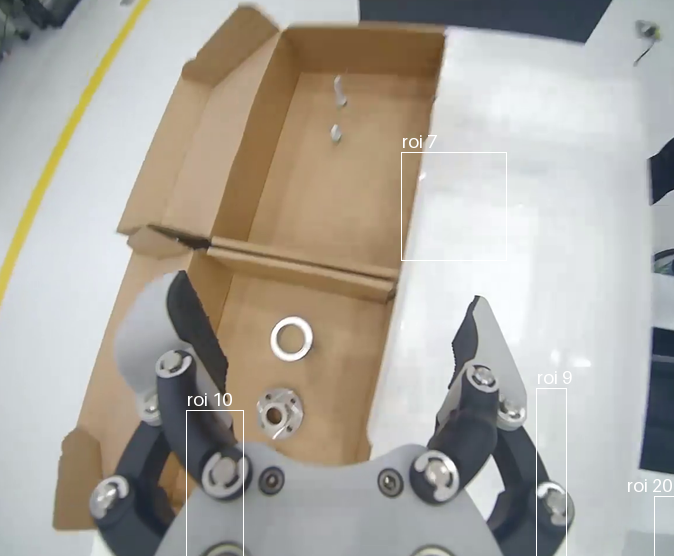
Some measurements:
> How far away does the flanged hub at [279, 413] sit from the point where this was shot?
Roughly 31.1 cm
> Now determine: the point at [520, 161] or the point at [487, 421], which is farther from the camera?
The point at [520, 161]
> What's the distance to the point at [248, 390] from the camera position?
Roughly 32.7 cm
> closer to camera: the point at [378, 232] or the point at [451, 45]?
The point at [378, 232]
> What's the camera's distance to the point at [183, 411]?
Roughly 6.8 cm
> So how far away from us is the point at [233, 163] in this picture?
Roughly 33.2 cm
